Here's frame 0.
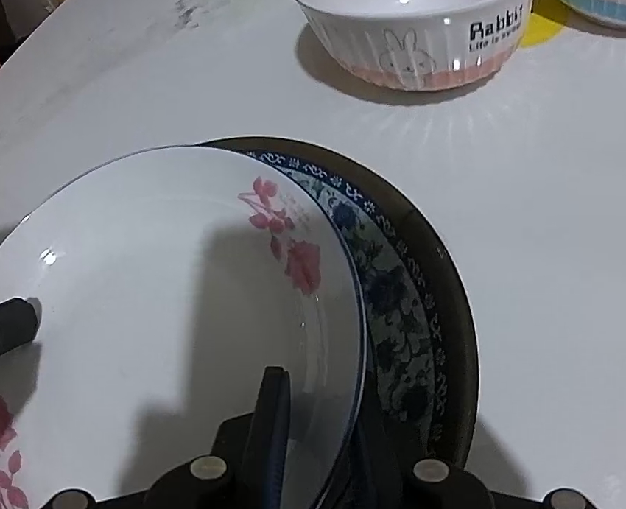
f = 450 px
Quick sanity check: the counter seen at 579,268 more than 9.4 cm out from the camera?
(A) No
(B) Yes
B
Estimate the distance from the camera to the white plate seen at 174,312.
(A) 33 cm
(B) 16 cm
B
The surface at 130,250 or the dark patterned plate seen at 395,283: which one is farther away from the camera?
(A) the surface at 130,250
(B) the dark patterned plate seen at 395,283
A
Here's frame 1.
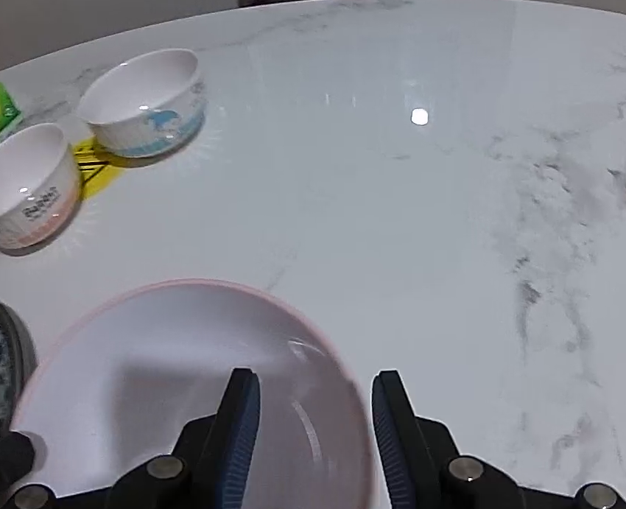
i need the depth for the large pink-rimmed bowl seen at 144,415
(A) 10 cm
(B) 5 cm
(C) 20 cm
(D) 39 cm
C
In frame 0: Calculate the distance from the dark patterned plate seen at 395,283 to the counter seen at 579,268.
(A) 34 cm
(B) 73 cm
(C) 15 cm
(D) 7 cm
D
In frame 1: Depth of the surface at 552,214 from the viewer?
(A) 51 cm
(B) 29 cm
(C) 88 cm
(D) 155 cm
B
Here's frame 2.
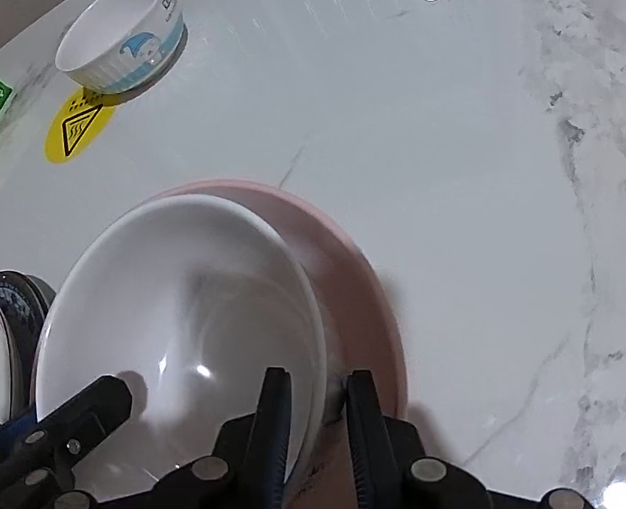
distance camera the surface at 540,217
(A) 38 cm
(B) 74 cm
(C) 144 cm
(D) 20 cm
D
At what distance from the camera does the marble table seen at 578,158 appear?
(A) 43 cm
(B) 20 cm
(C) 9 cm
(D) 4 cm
B
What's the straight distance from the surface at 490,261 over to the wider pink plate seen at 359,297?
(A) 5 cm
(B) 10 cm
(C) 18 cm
B
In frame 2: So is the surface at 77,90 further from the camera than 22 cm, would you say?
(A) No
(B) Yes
B
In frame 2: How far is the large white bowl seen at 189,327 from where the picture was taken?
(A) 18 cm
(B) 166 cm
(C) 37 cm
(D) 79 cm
A
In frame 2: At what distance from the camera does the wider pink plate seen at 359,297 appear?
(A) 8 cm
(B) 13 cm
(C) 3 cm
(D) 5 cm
B
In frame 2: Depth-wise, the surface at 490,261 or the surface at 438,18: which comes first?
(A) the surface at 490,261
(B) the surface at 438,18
A
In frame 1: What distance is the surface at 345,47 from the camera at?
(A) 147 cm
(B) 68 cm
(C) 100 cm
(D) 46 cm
D
